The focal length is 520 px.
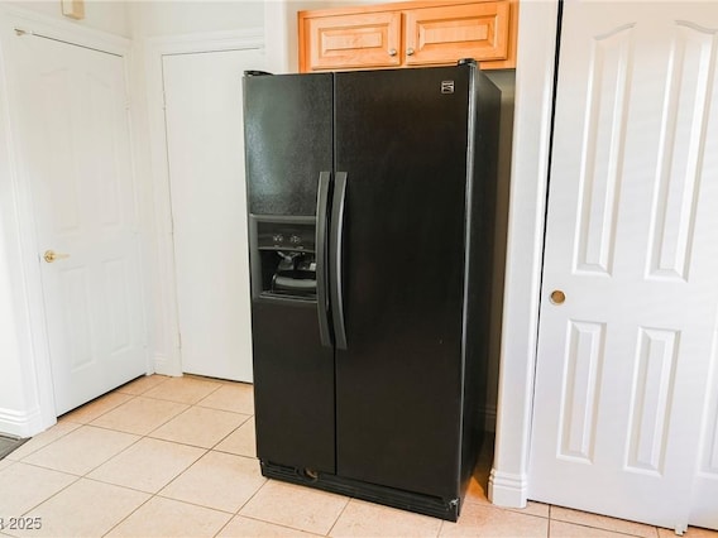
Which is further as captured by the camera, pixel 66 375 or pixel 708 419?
pixel 66 375

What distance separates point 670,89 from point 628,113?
0.48ft

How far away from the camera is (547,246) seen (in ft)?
6.62

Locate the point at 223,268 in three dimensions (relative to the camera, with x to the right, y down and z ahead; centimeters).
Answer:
(-88, 0, 336)

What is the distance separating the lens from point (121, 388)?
344cm

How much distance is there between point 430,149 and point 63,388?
8.35 feet

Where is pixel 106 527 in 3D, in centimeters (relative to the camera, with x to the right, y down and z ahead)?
(-101, 104, 210)

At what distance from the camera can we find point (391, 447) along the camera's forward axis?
2.13 m

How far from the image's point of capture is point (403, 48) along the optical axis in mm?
2366

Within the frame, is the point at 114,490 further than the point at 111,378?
No

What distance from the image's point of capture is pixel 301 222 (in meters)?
2.06

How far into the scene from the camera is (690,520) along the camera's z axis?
6.75 feet

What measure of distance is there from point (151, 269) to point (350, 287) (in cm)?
203

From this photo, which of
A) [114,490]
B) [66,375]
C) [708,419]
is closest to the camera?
[708,419]

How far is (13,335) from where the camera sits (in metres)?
2.73

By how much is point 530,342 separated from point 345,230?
0.87 metres

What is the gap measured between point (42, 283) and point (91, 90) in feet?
3.77

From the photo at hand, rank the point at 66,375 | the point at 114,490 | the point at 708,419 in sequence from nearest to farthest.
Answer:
the point at 708,419 → the point at 114,490 → the point at 66,375

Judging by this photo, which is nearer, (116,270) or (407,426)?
(407,426)

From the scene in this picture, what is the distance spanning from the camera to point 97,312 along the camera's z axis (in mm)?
3227

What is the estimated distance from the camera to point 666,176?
183 centimetres

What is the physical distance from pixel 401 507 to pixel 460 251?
3.71 ft

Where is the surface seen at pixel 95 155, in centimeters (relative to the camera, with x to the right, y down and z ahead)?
(-156, -67, 311)
